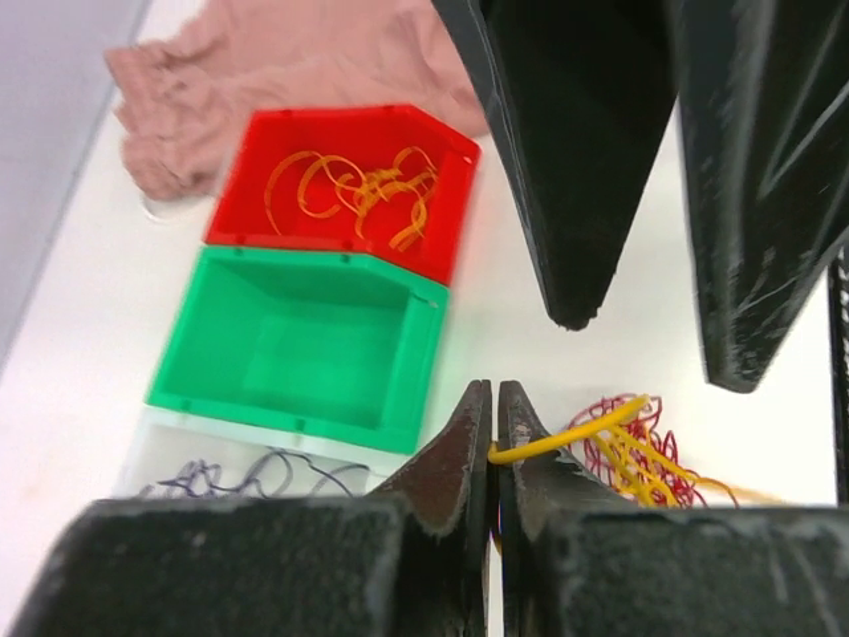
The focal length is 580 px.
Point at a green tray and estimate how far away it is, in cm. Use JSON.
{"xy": [305, 339], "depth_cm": 46.2}
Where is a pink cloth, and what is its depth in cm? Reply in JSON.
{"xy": [265, 53], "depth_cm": 55.7}
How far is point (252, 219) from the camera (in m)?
0.452
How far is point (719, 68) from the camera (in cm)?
7.6
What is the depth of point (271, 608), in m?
0.030
